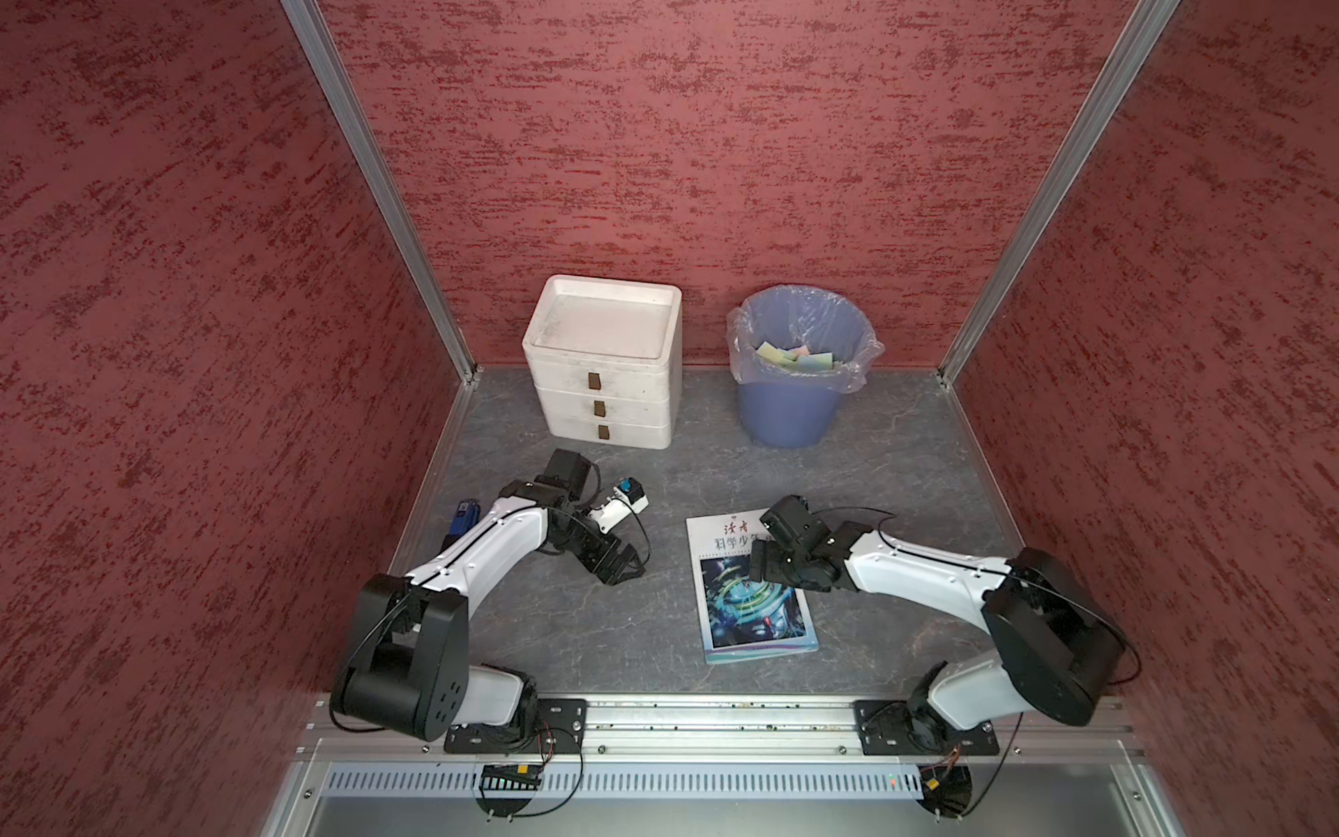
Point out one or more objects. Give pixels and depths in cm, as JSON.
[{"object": "white three-drawer storage box", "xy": [604, 354], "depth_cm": 91.6}, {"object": "discarded sticky notes pile", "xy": [798, 356], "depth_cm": 106.6}, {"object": "clear plastic bin liner", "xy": [787, 334], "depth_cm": 106.3}, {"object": "left connector board", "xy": [493, 777], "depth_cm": 73.5}, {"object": "blue trash bin", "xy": [788, 409], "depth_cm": 98.3}]
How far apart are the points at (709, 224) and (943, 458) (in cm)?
69.0
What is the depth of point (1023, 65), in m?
0.773
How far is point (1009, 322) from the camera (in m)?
1.054
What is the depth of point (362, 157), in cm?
85.5
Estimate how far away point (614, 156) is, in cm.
87.4
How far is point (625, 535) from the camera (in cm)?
95.7
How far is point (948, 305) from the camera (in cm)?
112.8
